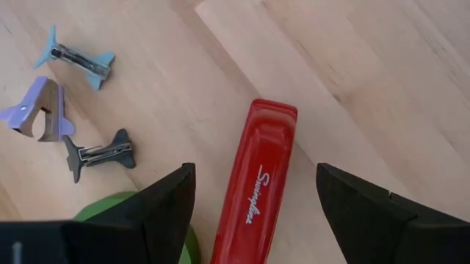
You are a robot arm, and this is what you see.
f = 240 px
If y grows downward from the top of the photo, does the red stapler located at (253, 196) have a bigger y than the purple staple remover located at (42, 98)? yes
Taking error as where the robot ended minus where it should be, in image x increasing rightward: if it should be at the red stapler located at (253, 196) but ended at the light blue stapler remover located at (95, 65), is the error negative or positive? negative
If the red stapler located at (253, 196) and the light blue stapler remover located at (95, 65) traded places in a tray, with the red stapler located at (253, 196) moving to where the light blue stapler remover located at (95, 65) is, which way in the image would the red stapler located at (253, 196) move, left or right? left
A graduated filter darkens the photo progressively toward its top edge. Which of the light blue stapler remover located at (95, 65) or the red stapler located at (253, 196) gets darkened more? the light blue stapler remover
